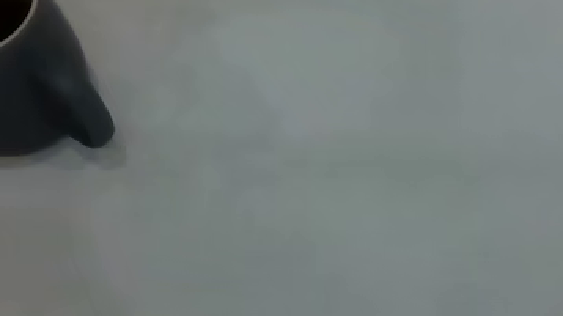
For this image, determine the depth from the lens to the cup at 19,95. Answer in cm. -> Maybe 51.0 centimetres.
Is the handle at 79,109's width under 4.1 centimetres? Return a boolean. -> True
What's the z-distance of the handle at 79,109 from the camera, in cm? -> Roughly 52.3 centimetres from the viewpoint.
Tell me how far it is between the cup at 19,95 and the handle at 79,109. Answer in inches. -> Looks like 1.2 inches.
